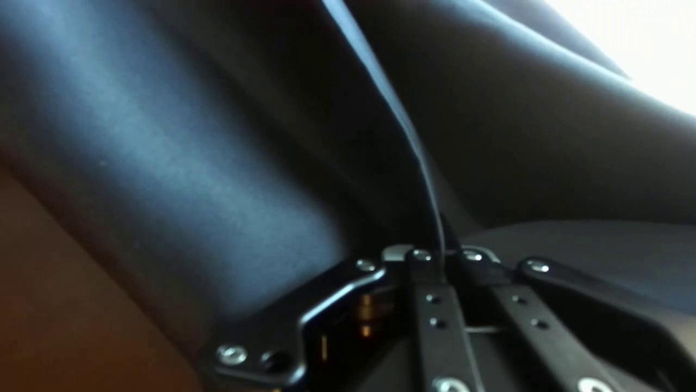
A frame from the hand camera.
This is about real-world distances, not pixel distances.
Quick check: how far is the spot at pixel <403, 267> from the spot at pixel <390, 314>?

The distance is about 1.5 cm.

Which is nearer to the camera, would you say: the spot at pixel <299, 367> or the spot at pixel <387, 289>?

That would be the spot at pixel <299, 367>.

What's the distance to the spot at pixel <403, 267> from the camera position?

Roughly 12.6 cm from the viewpoint.

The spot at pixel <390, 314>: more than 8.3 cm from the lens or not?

Yes

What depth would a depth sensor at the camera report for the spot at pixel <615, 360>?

I'd estimate 10.1 cm.

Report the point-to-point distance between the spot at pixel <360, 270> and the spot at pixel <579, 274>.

roughly 6.4 cm

